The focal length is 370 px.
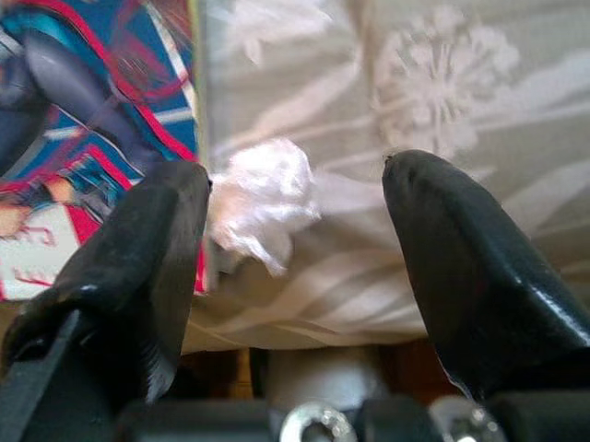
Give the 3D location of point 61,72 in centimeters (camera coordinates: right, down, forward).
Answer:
(-9.2, -5.9, 15.0)

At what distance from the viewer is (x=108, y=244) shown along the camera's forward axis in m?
0.06

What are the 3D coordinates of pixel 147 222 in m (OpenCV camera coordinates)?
(-0.024, 0.001, 0.063)

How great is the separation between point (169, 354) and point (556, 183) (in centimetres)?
14.7

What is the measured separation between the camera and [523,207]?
0.14 metres

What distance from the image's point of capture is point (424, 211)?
7.6 cm

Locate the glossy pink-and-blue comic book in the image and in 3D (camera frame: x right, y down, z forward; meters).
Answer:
[84,110], at (-0.083, -0.043, 0.149)

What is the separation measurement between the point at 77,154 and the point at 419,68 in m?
0.14

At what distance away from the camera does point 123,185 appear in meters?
0.15

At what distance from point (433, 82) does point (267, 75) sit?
0.07m

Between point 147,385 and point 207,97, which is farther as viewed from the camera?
point 207,97

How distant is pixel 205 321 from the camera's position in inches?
6.87

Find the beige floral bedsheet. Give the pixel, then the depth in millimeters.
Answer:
(442, 83), 144 millimeters

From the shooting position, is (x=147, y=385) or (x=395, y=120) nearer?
(x=147, y=385)

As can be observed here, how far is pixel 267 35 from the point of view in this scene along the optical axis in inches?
6.15

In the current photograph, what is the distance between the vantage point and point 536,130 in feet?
0.45

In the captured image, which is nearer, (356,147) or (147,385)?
(147,385)

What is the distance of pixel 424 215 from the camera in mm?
76

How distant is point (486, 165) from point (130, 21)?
5.90 inches
